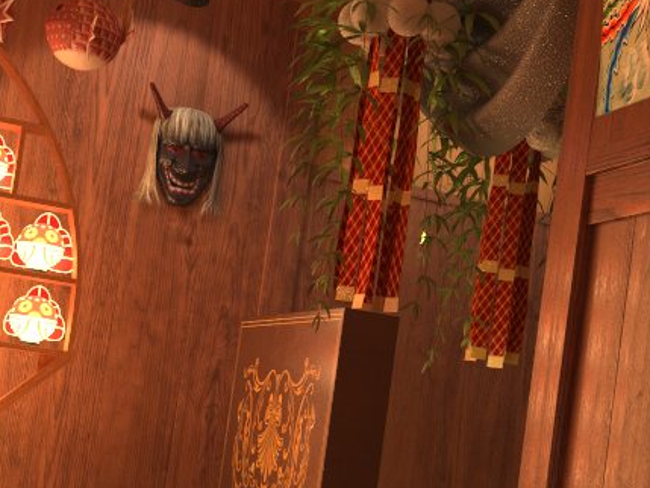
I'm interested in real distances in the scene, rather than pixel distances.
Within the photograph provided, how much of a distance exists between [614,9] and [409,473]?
2.77 metres

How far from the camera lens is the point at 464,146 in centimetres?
352

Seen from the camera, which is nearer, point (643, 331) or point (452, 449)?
point (643, 331)

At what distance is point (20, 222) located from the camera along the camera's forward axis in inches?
185

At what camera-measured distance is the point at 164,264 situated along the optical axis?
4.83 m

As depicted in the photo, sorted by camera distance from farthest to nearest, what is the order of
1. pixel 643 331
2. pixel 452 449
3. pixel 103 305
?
pixel 452 449 > pixel 103 305 > pixel 643 331

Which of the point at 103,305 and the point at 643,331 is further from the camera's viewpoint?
the point at 103,305

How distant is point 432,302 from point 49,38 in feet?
6.13

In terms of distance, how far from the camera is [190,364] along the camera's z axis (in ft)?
15.8

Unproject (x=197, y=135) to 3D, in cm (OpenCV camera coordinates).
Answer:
(-45, -38, 481)

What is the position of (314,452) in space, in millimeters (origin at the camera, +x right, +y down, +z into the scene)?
(-26, 515, 3290)

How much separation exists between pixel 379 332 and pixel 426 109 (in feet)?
2.34

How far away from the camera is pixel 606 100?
2599mm

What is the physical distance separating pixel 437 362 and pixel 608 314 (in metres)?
2.64

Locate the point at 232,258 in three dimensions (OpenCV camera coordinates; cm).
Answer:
(-33, 6, 491)

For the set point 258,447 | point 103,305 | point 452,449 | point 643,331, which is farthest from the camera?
point 452,449

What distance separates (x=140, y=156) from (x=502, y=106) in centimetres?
194

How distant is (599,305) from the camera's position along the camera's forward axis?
2.54m

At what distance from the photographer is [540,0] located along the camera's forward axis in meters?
3.15

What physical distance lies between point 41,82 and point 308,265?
114 cm

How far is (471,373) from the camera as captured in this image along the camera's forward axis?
5.16 metres

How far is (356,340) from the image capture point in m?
3.28
